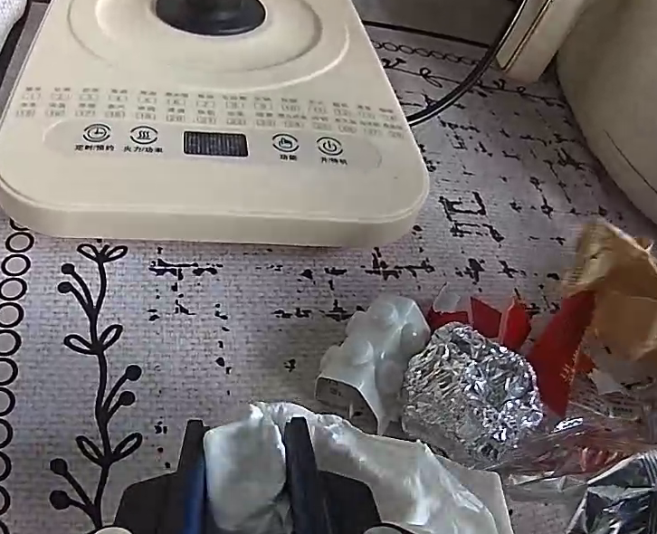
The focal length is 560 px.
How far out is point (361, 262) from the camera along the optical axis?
0.222 meters

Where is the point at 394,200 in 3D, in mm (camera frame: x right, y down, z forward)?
(25, -25, 206)

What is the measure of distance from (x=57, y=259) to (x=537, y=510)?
194 mm

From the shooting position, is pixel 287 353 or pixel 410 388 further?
pixel 287 353

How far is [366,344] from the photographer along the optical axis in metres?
0.170

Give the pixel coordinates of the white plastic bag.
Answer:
(386, 514)

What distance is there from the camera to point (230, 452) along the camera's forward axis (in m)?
0.109

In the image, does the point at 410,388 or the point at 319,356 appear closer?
the point at 410,388

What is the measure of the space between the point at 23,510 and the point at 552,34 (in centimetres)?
34.1

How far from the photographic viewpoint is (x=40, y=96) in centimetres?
19.3

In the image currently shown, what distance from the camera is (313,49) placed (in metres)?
0.258

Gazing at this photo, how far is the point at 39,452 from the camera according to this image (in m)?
0.143

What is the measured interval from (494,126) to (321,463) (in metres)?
0.256

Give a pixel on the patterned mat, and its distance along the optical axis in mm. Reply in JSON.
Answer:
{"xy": [61, 441], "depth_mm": 147}

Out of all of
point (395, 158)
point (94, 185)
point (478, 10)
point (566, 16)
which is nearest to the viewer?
point (94, 185)

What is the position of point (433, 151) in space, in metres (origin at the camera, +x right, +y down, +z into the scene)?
(0.055, -0.059, 0.281)

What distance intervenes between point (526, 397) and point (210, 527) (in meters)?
0.103

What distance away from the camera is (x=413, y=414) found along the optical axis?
16.0 cm

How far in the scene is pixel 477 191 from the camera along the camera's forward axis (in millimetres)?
270
